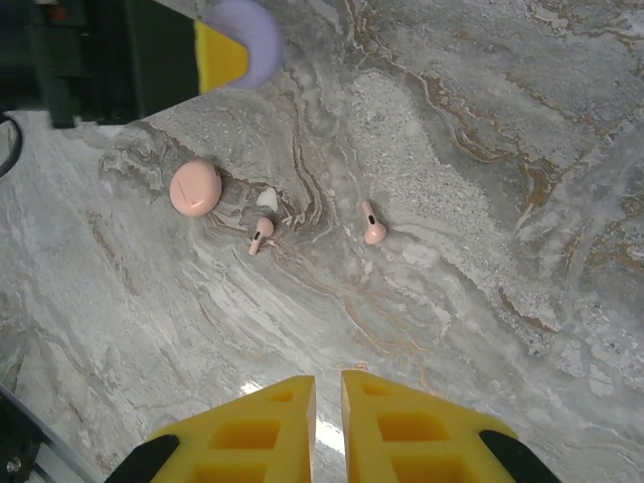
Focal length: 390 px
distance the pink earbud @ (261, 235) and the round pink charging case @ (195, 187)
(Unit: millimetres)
That's roughly 77 millimetres.
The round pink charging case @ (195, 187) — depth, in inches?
13.2 inches.
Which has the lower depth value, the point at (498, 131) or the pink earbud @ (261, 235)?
It's the point at (498, 131).
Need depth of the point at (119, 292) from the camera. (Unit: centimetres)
The depth is 38.5 centimetres.
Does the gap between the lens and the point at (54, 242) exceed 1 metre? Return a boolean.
False
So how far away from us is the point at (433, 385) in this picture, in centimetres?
Estimated at 25.5 centimetres.
